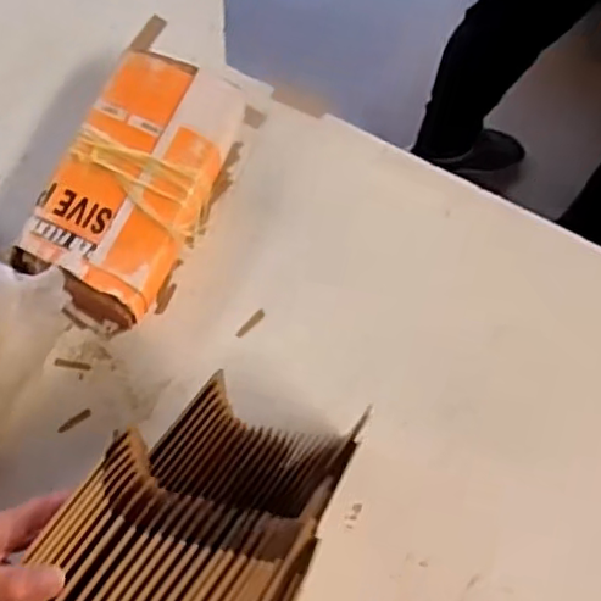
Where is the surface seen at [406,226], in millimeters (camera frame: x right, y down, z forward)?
(89, -61, 708)

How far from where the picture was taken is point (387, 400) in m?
0.66

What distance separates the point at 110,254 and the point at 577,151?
123.0 centimetres

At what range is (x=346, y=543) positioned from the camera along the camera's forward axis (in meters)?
0.62

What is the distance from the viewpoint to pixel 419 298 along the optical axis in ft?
2.22

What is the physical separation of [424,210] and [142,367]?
29.2 cm

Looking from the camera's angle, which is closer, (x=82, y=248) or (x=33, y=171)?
(x=82, y=248)

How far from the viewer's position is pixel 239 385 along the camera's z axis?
659mm

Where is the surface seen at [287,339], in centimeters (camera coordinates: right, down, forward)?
(-1.5, 3.8, 67.0)

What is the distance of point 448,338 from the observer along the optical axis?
67.0cm

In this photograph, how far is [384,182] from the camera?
0.73 m

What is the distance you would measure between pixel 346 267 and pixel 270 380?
0.401ft

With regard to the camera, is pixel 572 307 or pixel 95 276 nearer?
pixel 95 276

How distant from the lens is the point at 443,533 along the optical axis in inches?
24.86

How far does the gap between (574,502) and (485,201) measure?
27.3 centimetres

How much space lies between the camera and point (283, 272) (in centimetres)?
68.5

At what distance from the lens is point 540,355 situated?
0.68 meters

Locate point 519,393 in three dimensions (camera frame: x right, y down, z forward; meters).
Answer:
(0.182, 0.084, 0.670)

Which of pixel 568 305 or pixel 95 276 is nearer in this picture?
pixel 95 276

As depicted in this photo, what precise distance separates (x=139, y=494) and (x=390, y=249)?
0.36 m

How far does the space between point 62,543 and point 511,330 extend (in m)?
0.44
